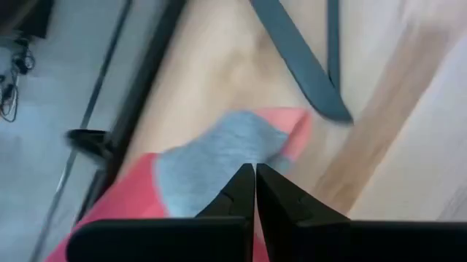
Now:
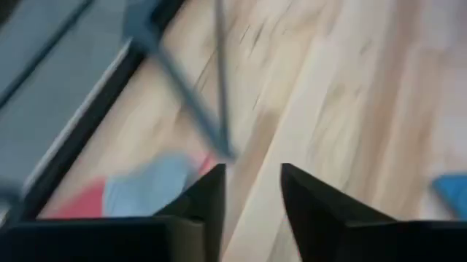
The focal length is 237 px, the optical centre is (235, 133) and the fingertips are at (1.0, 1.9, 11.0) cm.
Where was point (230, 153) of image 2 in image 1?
[343, 108]
